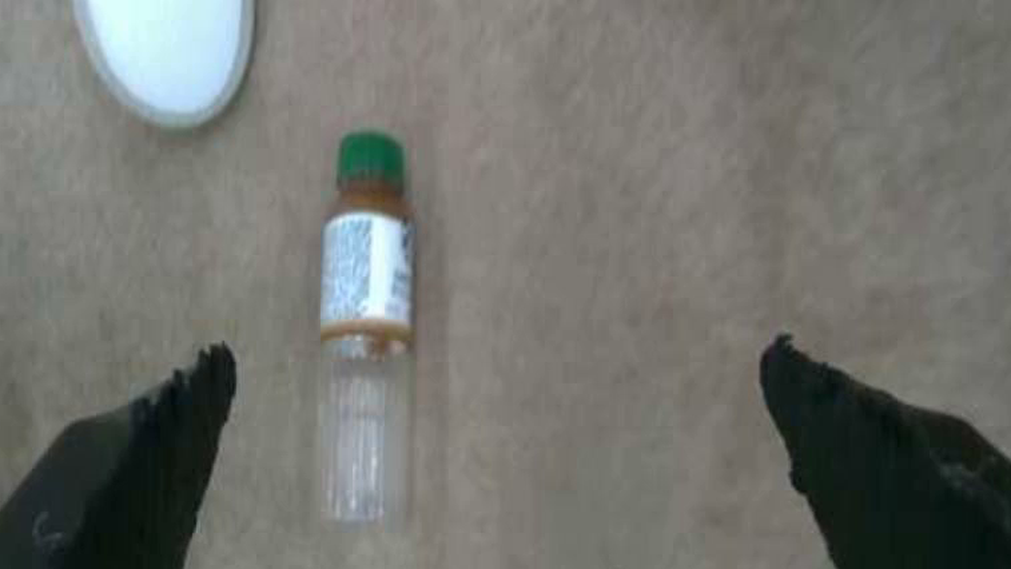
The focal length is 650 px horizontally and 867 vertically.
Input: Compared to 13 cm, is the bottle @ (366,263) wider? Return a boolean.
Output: False
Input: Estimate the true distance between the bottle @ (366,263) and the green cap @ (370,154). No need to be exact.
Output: 5 cm
